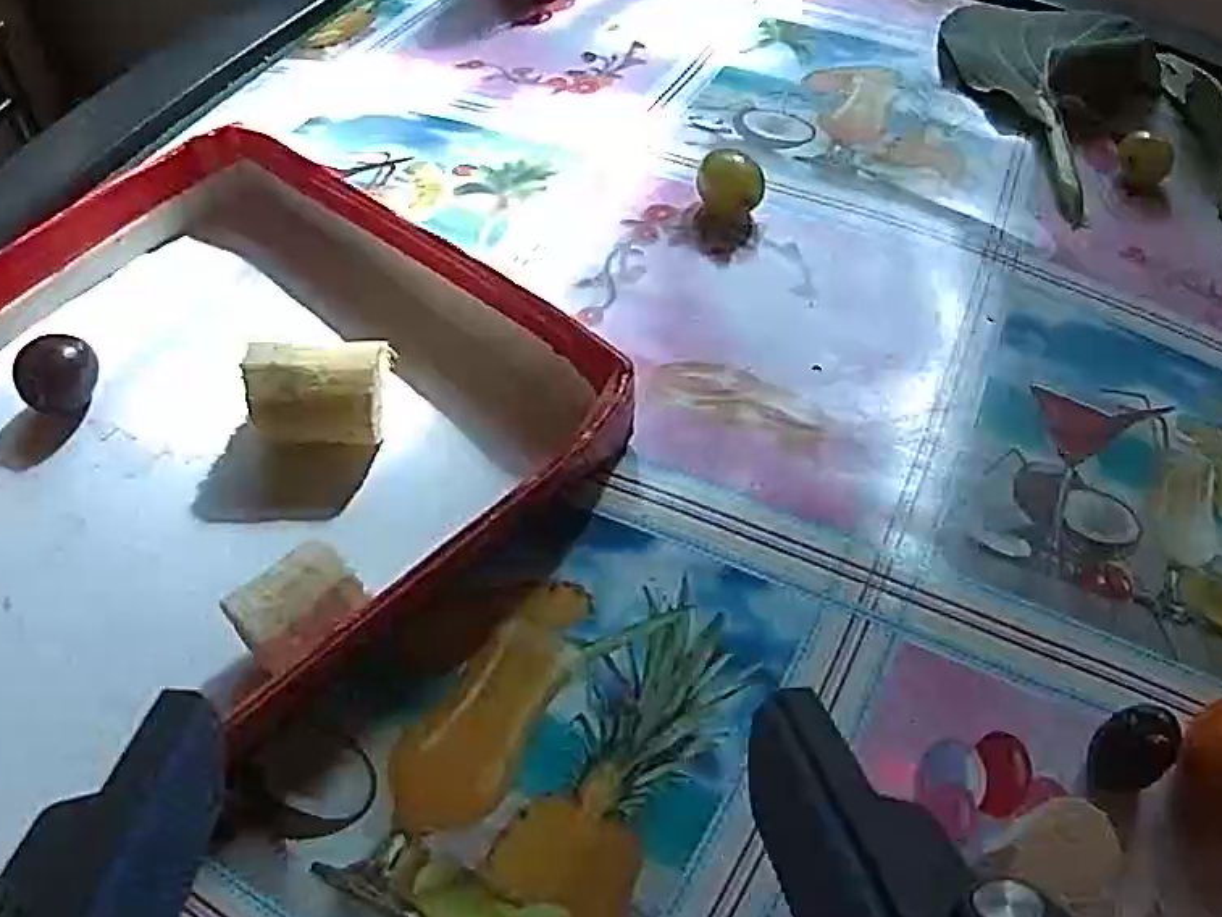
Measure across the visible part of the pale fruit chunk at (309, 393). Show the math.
Physical size ≈ 3.6 cm
Opposite edges: (246, 393), (381, 393)
Size in the image = 381 - 246 = 135 px
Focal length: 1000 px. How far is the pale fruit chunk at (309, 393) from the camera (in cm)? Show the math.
Depth = focal length × physical size / size in the image = 1000 × 3.6 / 135 = 26.7 cm
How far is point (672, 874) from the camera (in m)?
0.191
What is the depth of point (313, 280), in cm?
32.0
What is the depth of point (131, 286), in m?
0.330
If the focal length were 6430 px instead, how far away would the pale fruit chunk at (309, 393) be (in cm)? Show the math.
Depth = focal length × physical size / size in the image = 6430 × 3.6 / 135 = 171.5 cm
